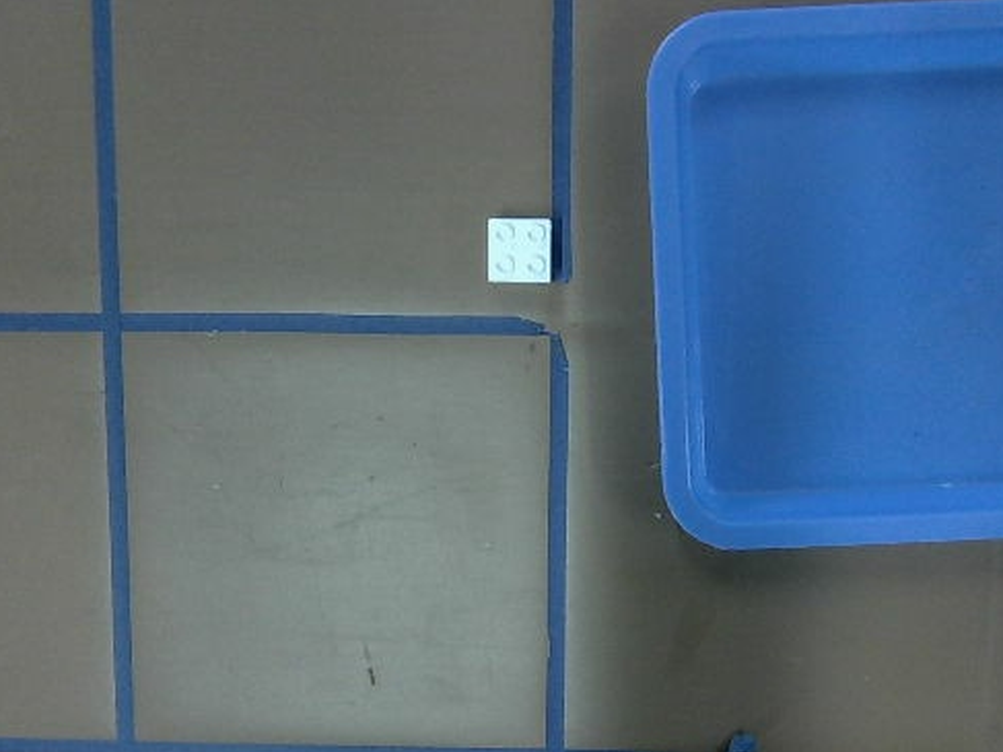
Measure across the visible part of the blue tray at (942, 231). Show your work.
Real span ≈ 26.7 cm
Edge pixels: (935, 3), (957, 539)
Apparent span = √((957 − 935)² + (539 − 3)²) = 536 px
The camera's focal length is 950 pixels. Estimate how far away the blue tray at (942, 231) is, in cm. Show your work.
Depth = focal length × real span ÷ apparent span = 950 × 26.7 ÷ 536 = 47.3 cm
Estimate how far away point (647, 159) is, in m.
0.503
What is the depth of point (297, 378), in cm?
51.8
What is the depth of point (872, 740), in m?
0.533
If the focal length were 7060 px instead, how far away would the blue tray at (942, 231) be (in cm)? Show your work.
Depth = focal length × real span ÷ apparent span = 7060 × 26.7 ÷ 536 = 351.7 cm
